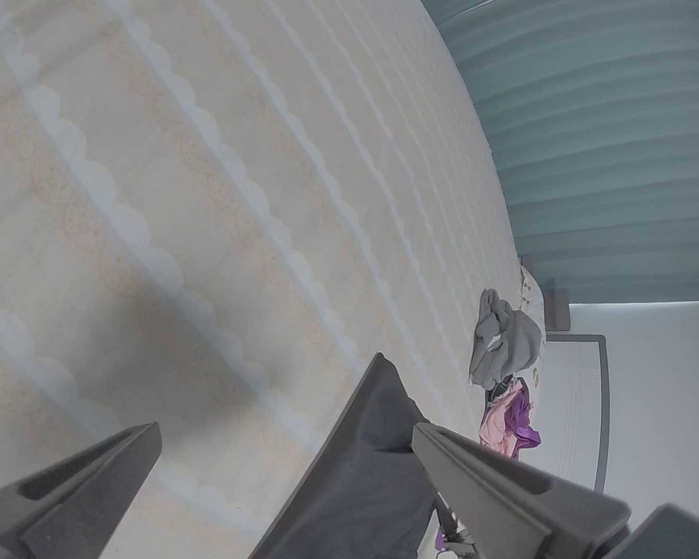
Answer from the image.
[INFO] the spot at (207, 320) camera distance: 13.6 cm
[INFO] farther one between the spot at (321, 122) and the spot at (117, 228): The spot at (321, 122)
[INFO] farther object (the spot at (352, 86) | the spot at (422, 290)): The spot at (422, 290)
